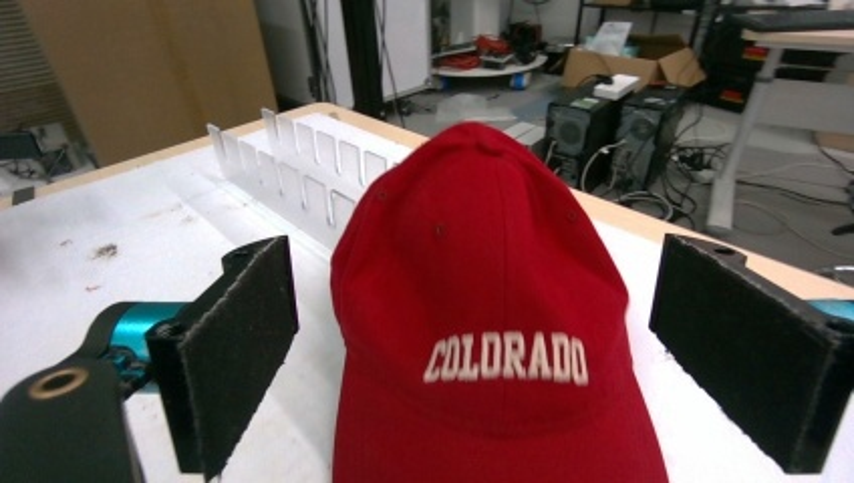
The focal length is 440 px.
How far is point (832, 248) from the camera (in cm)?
135.3
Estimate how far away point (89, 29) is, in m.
1.572
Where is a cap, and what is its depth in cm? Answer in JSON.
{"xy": [484, 323], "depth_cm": 19.8}
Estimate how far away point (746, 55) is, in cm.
219.4
